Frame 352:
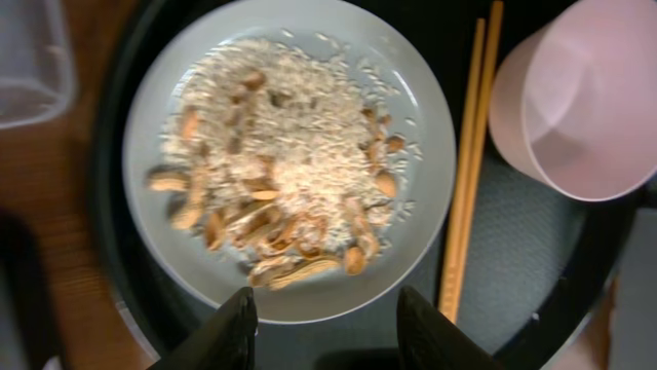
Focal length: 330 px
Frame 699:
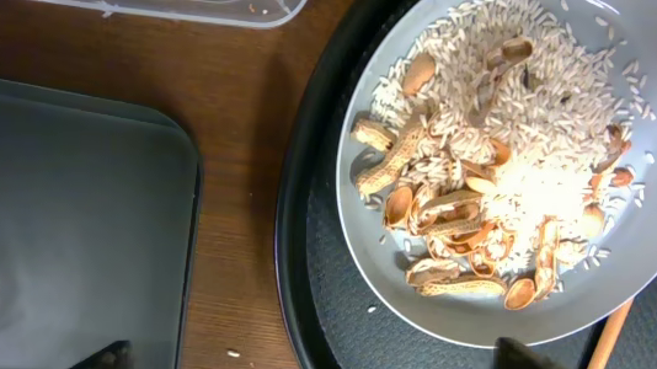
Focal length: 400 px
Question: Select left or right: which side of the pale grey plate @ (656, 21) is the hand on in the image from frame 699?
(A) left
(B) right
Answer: A

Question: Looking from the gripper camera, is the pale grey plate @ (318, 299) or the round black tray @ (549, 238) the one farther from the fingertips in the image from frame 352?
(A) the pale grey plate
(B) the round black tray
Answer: B

